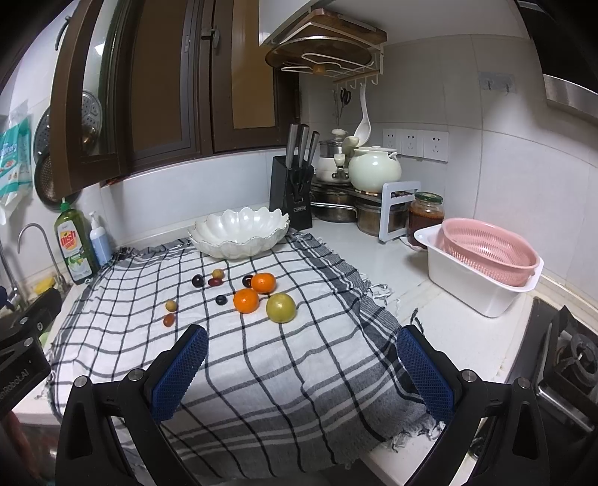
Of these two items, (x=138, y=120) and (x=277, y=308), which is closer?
(x=277, y=308)

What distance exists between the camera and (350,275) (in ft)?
1.548

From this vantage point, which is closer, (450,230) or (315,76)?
(450,230)

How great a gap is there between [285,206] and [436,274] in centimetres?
45.9

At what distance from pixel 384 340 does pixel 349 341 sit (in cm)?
5.4

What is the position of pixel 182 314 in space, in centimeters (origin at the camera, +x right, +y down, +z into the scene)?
(-22.4, 10.6, 37.9)

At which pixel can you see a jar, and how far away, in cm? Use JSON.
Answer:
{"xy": [426, 217], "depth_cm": 53.6}

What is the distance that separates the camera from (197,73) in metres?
0.557

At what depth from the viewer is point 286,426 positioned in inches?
8.93

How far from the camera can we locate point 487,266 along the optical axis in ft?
0.987

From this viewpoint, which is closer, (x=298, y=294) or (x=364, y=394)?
(x=364, y=394)

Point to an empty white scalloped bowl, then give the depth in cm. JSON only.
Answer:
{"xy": [239, 232], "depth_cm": 70.0}

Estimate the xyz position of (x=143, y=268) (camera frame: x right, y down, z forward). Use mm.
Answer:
(-446, 33, 534)

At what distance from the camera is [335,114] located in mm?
770

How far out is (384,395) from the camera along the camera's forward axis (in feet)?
0.750

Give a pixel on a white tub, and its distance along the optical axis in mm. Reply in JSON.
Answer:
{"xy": [462, 284], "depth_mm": 354}

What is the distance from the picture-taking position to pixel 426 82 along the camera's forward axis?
1.536 feet

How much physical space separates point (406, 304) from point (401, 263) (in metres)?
0.156

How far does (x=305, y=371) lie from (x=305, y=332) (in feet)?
0.239

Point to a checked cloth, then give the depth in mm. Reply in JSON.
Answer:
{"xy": [284, 359], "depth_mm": 297}

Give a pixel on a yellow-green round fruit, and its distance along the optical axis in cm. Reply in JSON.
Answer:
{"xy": [281, 307], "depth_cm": 35.1}

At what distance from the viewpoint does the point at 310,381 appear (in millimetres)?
262
